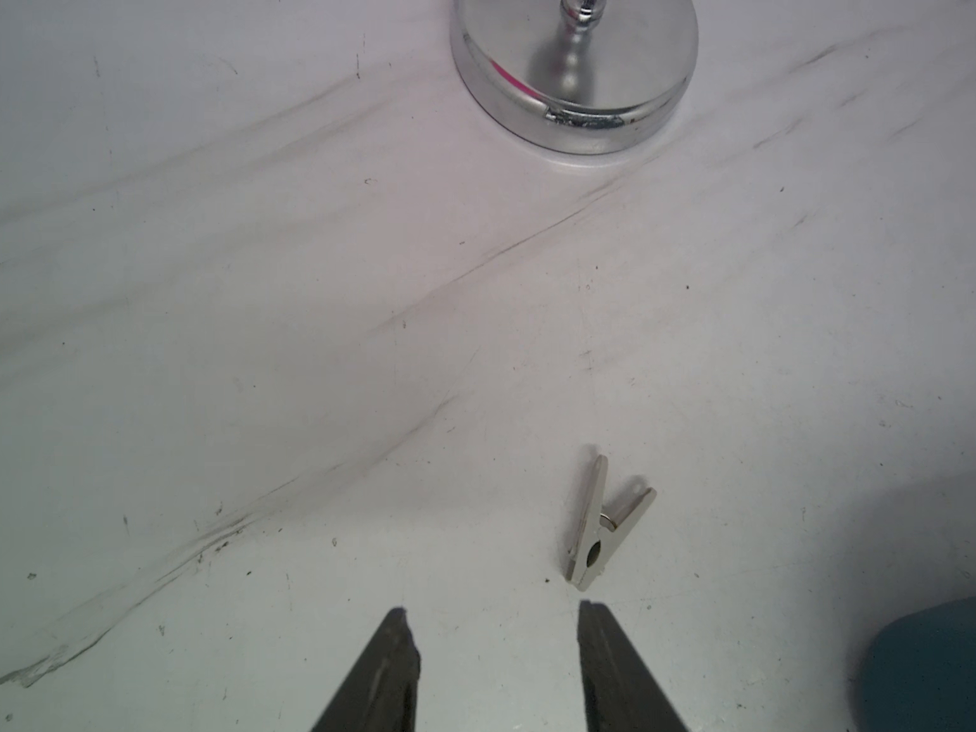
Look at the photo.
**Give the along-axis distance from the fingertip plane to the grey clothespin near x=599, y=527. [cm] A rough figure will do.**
roughly 8 cm

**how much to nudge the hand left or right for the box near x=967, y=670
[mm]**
right by 182 mm

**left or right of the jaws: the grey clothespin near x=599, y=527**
right

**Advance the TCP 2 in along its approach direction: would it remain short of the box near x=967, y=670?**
no

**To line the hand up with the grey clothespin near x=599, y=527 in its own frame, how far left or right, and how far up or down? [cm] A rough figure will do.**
right by 5 cm and down by 6 cm

